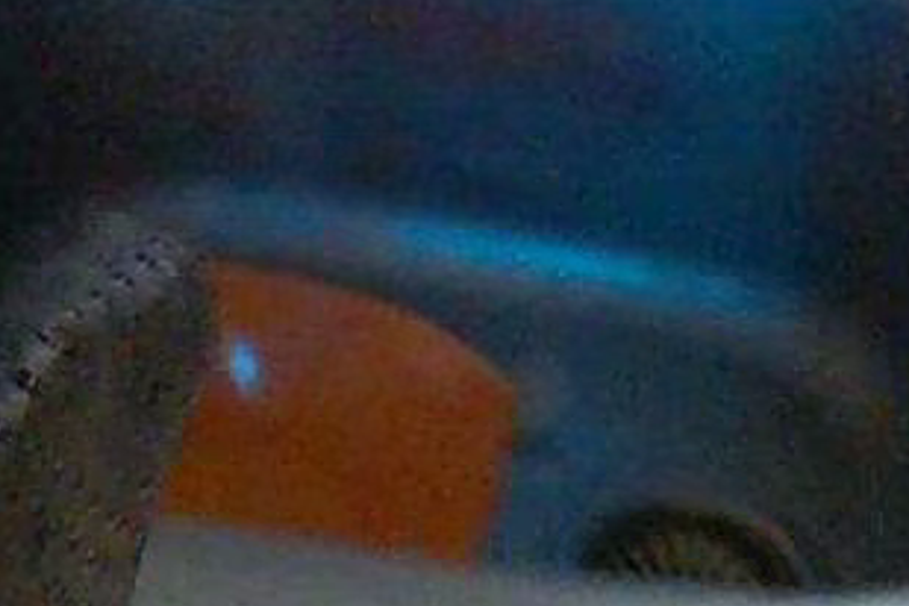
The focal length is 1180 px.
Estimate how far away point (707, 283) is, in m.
0.554
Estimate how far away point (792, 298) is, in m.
0.536
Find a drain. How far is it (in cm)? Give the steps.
Location: (675, 542)
Opposite edges: (591, 539), (793, 554)
Size in pixels = sqrt((793 - 591)^2 + (554 - 539)^2) = 203 px
True size: about 7.8 cm
Depth = focal length * true size / size in pixels = 1180 * 7.8 / 203 = 45.3 cm
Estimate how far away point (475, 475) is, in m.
0.409
